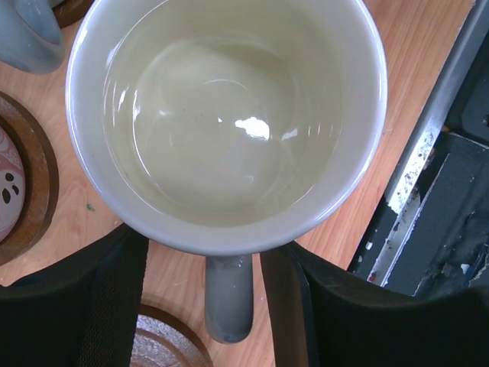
In a horizontally flipped copy of this photo, which side of the cream mug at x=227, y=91 would the grey-blue cup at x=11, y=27 be on: left or right?
Answer:
right
Cutting the print down the middle and keeping only the right piece, would you still have most of the grey-blue cup?
Answer:
no
